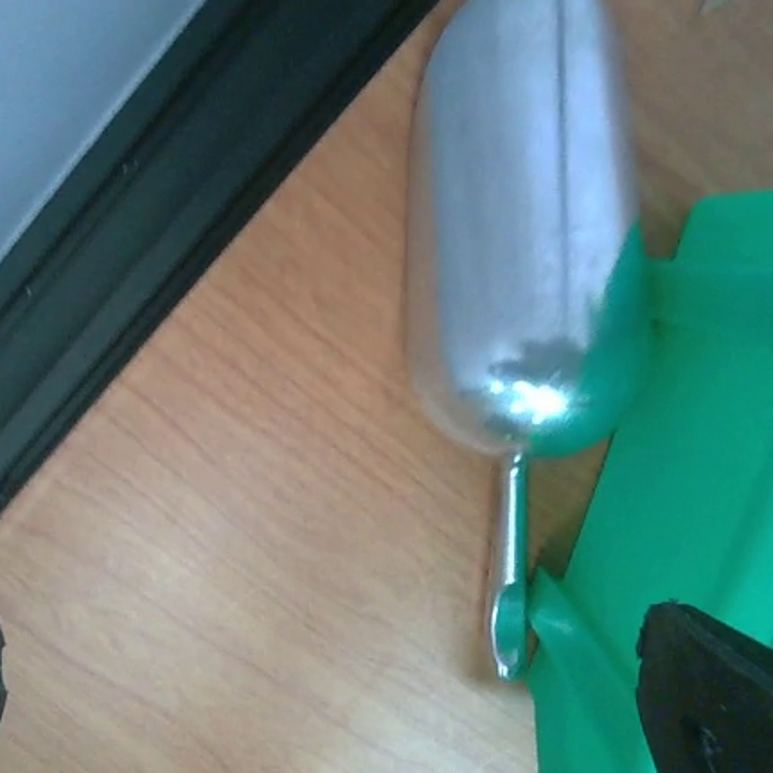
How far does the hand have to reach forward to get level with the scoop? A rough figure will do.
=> 82 millimeters
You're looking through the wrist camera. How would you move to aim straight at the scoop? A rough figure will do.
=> 48 millimeters right and 12 millimeters up
